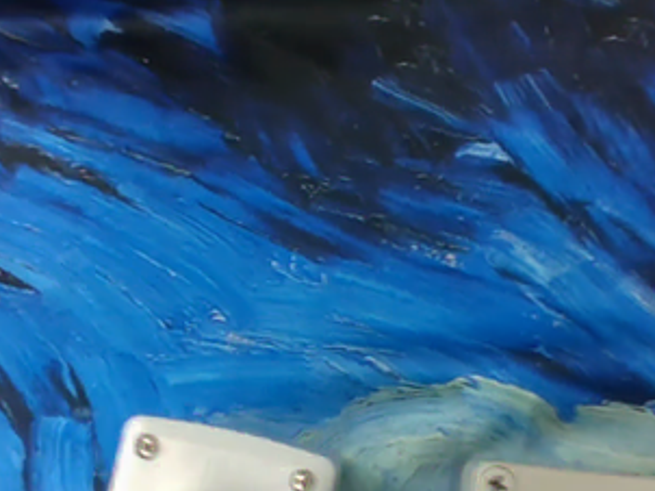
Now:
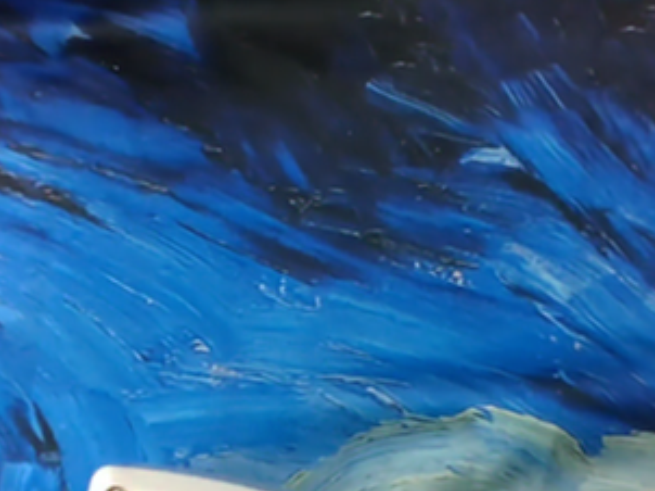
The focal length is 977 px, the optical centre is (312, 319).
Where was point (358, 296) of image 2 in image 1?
[362, 274]
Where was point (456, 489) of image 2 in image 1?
[446, 450]
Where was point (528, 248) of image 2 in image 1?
[514, 235]
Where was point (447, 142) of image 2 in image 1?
[444, 137]
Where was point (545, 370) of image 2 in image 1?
[527, 345]
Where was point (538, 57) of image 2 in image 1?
[529, 62]
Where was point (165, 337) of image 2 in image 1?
[186, 307]
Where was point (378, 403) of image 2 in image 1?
[377, 370]
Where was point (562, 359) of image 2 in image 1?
[542, 335]
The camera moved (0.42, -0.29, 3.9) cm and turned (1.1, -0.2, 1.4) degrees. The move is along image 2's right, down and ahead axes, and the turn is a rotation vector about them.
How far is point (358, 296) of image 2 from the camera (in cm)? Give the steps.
Same point in image 1: (362, 274)
Lens distortion: small
With the camera's turn undone = (362, 274) rotated by (-1.1, 0.2, -1.4) degrees = (364, 292)
Parallax in x = 364 − 358 = 6 px, too small to triangulate
Depth by eye ≈ 35.2 cm
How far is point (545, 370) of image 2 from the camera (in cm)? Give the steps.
Same point in image 1: (527, 345)
Lens distortion: small
With the camera's turn undone = (527, 345) rotated by (-1.1, 0.2, -1.4) degrees = (532, 358)
Parallax in x = 532 − 545 = -13 px
Pixels from centre = 532 − 312 = 220 px
Depth = (focal length × move right − pixels from centre × move ahead) ÷ parallax = (977 × 0.42 − 220 × 3.9) ÷ (-13) = (410.34 − 858) ÷ (-13) = -447.66 ÷ (-13) = 34.4 cm
